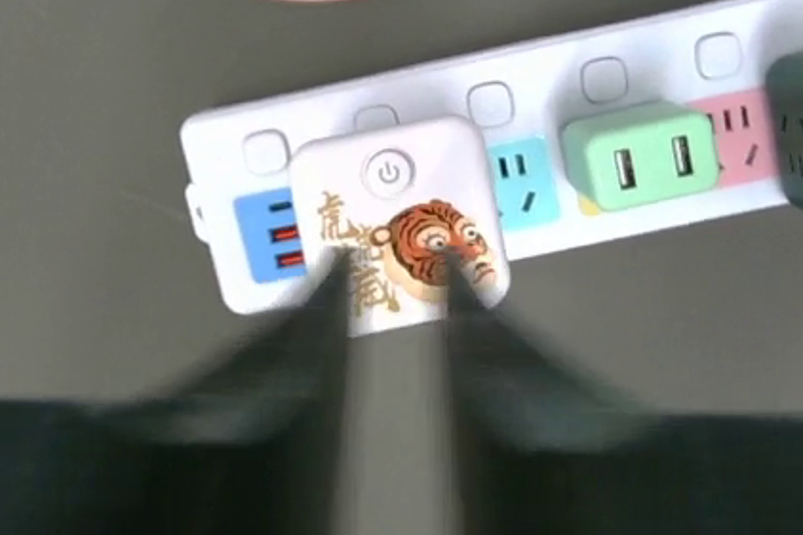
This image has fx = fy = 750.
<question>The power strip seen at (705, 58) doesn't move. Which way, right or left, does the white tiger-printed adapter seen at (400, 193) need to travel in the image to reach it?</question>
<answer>right</answer>
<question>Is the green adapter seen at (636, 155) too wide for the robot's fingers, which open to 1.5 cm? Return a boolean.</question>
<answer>true</answer>
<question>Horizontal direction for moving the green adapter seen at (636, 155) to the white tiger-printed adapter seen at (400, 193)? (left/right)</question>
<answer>left</answer>
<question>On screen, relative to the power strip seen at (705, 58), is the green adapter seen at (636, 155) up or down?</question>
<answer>down</answer>
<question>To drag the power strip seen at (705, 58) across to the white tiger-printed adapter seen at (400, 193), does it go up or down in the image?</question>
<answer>down</answer>
